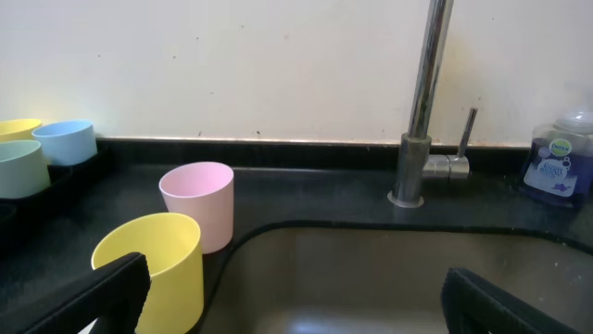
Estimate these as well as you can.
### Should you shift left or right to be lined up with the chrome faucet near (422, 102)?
Right.

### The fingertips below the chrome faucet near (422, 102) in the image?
Yes.

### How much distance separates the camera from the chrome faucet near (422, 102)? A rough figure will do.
~16 in.

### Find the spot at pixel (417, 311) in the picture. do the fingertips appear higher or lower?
Higher.

